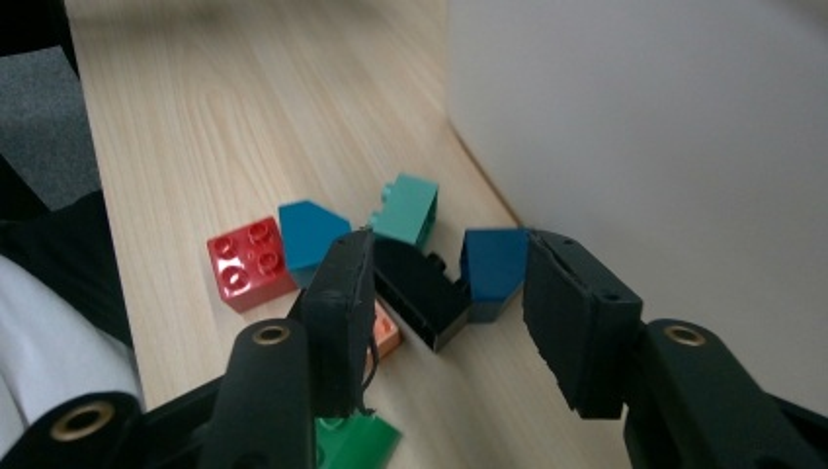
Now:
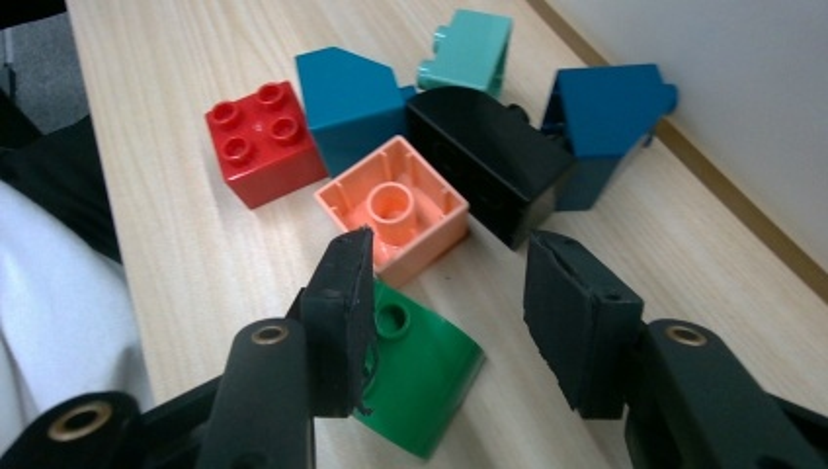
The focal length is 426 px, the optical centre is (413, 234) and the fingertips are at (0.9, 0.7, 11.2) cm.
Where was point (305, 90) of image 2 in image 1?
[284, 233]
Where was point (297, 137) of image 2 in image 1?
[278, 268]
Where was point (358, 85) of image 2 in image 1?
[324, 234]
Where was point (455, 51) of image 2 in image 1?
[395, 209]
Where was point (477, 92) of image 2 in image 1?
[408, 246]
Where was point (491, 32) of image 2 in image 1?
[422, 194]
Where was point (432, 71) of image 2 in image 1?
[378, 224]
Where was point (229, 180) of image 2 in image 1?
[224, 296]
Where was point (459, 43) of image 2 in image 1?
[399, 202]
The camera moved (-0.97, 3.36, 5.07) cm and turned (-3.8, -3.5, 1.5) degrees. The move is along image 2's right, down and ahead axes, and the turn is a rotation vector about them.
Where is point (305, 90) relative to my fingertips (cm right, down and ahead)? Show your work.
Match in image 1: (284, 233)
Lens distortion: small
Corrected for the turn = (284, 233) rotated by (3.8, 3.5, -1.5) degrees = (311, 208)
Shift in y = 208 − 90 = 118 px
Pixels from centre = 208 − 234 = -26 px
Depth = (focal length × move down − pixels from centre × move ahead) ÷ shift = (426 × 3.36 − (-26) × 5.07) ÷ 118 = (1431.36 − (-131.82)) ÷ 118 = 1563.18 ÷ 118 = 13.2 cm
Right of the camera = (x − centre x) × depth ÷ focal length = (305 − 413) × 13.2 ÷ 426 = -3.3 cm
Down from the camera = (y − centre y) × depth ÷ focal length = (90 − 234) × 13.2 ÷ 426 = -4.5 cm
Offset = (right, down, depth) − fingertips = (-3.3, -4.5, 13.2) − (0.9, 0.7, 11.2) = (-4.2, -5.2, 2.0) cm
Between the fingers? no
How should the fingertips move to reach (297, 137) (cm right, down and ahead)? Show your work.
Match in image 1: (278, 268)
Lens distortion: small
Corrected for the turn = (278, 268) rotated by (3.8, 3.5, -1.5) degrees = (307, 242)
Shift in y = 242 − 137 = 105 px
Pixels from centre = 242 − 234 = 8 px
Depth = (focal length × move down − pixels from centre × move ahead) ÷ shift = (426 × 3.36 − 8 × 5.07) ÷ 105 = (1431.36 − 40.56) ÷ 105 = 1390.8 ÷ 105 = 13.2 cm
Right of the camera = (x − centre x) × depth ÷ focal length = (297 − 413) × 13.2 ÷ 426 = -3.6 cm
Down from the camera = (y − centre y) × depth ÷ focal length = (137 − 234) × 13.2 ÷ 426 = -3.0 cm
Offset = (right, down, depth) − fingertips = (-3.6, -3.0, 13.2) − (0.9, 0.7, 11.2) = (-4.5, -3.7, 2.0) cm
Between the fingers? no
